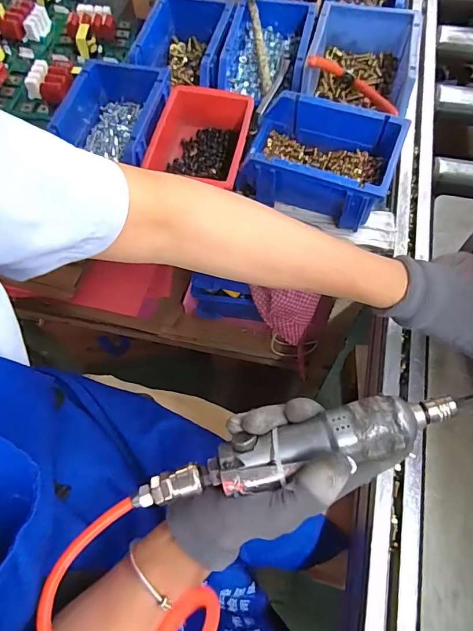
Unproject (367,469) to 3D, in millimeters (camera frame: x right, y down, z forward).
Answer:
(97, 114, 306)

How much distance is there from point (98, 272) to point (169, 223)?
1.848 feet

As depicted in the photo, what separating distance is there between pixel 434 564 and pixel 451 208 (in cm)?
38.7

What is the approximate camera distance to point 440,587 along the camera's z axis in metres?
0.332

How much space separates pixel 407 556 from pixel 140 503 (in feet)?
0.759

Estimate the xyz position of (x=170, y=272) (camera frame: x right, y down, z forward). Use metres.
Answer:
(-0.132, -0.086, 0.824)

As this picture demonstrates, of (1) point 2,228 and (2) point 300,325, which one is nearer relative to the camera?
(1) point 2,228

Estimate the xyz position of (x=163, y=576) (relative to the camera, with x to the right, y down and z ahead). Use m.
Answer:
(-0.051, 0.184, 0.292)

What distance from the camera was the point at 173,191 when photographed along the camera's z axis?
1.046 ft

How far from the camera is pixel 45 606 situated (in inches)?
10.60

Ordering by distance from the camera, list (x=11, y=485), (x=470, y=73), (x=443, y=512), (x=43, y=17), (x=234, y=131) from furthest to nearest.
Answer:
(x=470, y=73), (x=43, y=17), (x=234, y=131), (x=443, y=512), (x=11, y=485)

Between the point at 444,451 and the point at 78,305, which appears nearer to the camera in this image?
the point at 444,451

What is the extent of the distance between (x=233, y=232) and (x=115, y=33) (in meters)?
0.490

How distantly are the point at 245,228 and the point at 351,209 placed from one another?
0.149 meters

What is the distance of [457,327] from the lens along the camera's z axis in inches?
13.14

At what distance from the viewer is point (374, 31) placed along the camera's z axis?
53.5 cm

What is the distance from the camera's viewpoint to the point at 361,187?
39.3 centimetres

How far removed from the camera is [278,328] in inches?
26.28

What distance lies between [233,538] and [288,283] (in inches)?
7.65

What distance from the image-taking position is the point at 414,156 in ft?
1.799

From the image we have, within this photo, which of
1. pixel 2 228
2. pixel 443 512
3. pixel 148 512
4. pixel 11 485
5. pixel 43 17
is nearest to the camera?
pixel 2 228

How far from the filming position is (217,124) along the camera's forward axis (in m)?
0.513

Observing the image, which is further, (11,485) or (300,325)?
(300,325)
